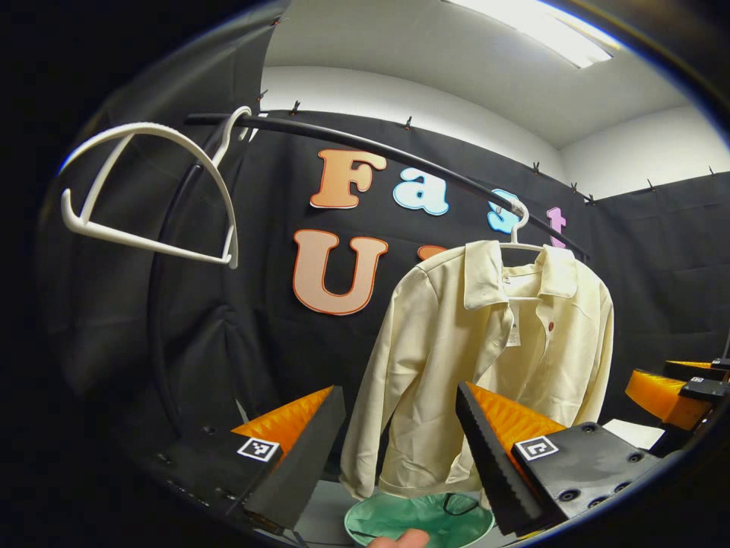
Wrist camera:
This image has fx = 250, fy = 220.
Query: Does the camera see the spot at pixel (369,380) from a shorter distance than the spot at pixel (277,192)?
Result: Yes
Query: Does the camera see the spot at pixel (553,303) from a shorter distance than the spot at pixel (333,197)?
Result: Yes
Query: Does the camera see the spot at pixel (229,291) from a shorter distance than the spot at pixel (395,429)?
Result: No
Query: Need depth of the spot at pixel (261,173) from the camera. I need it in centimetres. Roughly is fine.
Result: Approx. 85 centimeters
